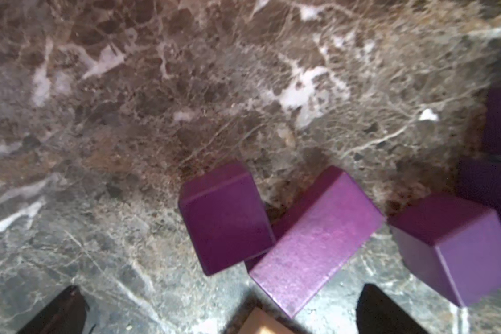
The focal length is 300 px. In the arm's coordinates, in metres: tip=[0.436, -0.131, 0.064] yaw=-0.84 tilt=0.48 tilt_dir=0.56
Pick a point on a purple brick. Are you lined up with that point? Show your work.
Purple brick: pixel (222, 208)
Spot straight below the gripper: (215, 277)
Error right in the image ≈ 0.002 m
Error up in the image ≈ 0.023 m
Image right, in the arm's axes = (cos(yaw), sin(yaw)) = (cos(-0.84), sin(-0.84)) = (0.667, -0.745)
Image up, in the arm's axes = (-sin(yaw), cos(yaw)) = (0.745, 0.667)
Move = error right · image right + error up · image up = 0.002 · (0.667, -0.745) + 0.023 · (0.745, 0.667) = (0.018, 0.014) m
New position = tip + move = (0.436, -0.131) + (0.018, 0.014) = (0.454, -0.117) m
Length of the move = √(0.018² + 0.014²) = 0.023 m
Lined up (within 0.02 m)? 0.023 ≥ 0.02, so no
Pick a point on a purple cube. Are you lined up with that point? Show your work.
Purple cube: pixel (447, 232)
Spot straight below the gripper: (215, 277)
Error right in the image ≈ 0.092 m
Error up in the image ≈ 0.013 m
Image right, in the arm's axes = (cos(yaw), sin(yaw)) = (cos(-0.84), sin(-0.84)) = (0.667, -0.745)
Image up, in the arm's axes = (-sin(yaw), cos(yaw)) = (0.745, 0.667)
Move = error right · image right + error up · image up = 0.092 · (0.667, -0.745) + 0.013 · (0.745, 0.667) = (0.071, -0.060) m
New position = tip + move = (0.436, -0.131) + (0.071, -0.060) = (0.507, -0.191) m
Length of the move = √(0.071² + (-0.060)²) = 0.093 m
Lined up (within 0.02 m)? 0.093 ≥ 0.02, so no
